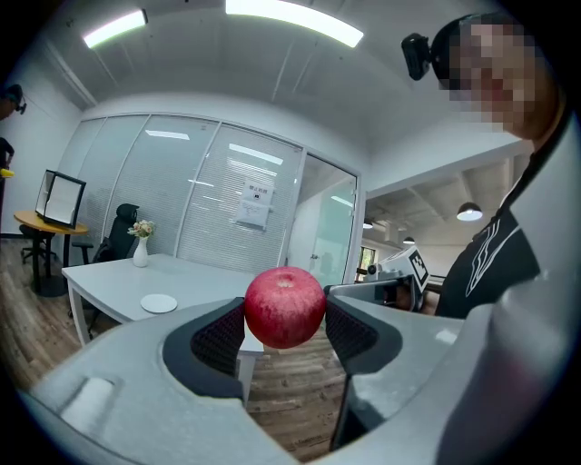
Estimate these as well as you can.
point (307, 148) depth estimate (metres): 1.68
point (363, 260) depth estimate (metres): 3.88
point (177, 128) depth estimate (metres): 1.19
point (293, 182) depth estimate (metres): 1.60
point (313, 221) depth estimate (metres): 1.76
point (258, 323) depth estimate (metres): 0.08
